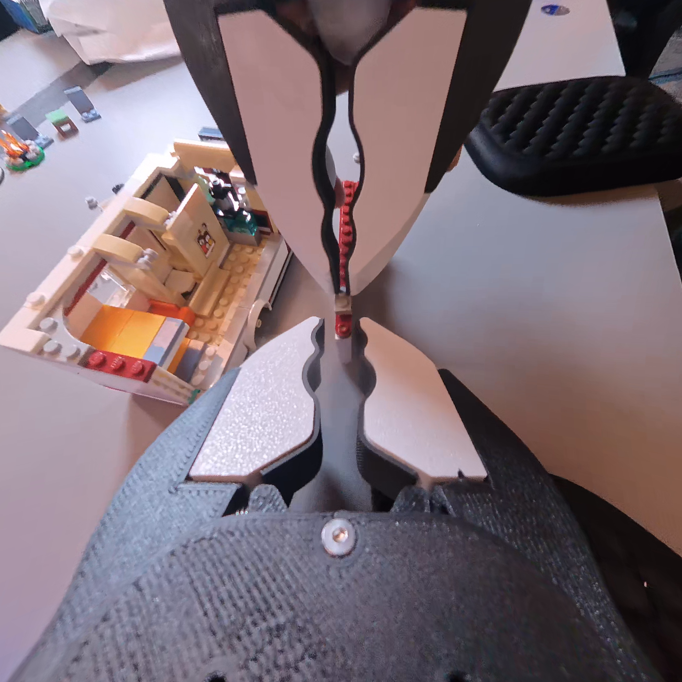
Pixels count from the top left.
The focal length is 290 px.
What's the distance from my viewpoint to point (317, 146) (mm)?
96 mm

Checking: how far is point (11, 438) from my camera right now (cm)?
15.5 cm

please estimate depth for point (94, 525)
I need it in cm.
13.7 cm

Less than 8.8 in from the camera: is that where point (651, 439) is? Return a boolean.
True

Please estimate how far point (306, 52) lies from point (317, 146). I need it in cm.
2.3 cm

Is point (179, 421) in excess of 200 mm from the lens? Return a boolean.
False

